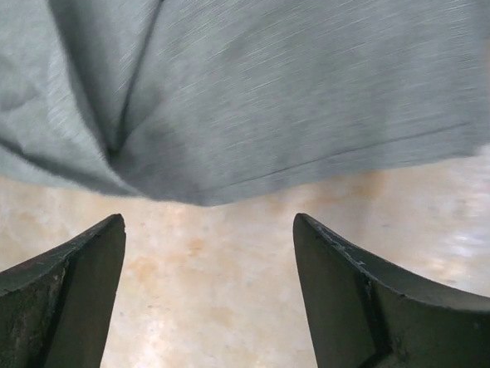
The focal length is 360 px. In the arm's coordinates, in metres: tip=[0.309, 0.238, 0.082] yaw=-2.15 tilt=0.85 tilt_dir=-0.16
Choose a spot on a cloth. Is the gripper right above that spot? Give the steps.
Cloth: pixel (190, 85)
Where the gripper would land: (258, 194)
Error right in the picture ≈ -0.042 m
Error up in the picture ≈ 0.063 m
Picture right, in the arm's axes = (cos(yaw), sin(yaw)) = (cos(-2.15), sin(-2.15)) = (-0.547, -0.837)
Picture up, in the arm's axes = (-sin(yaw), cos(yaw)) = (0.837, -0.547)
Move = error right × picture right + error up × picture up = -0.042 × (-0.547, -0.837) + 0.063 × (0.837, -0.547) = (0.076, 0.001) m
Target = tip + move = (0.309, 0.238) + (0.076, 0.001) = (0.385, 0.239) m
Length of the move = √(0.076² + 0.001²) = 0.076 m
Lined up (within 0.02 m)? 0.076 ≥ 0.02, so no
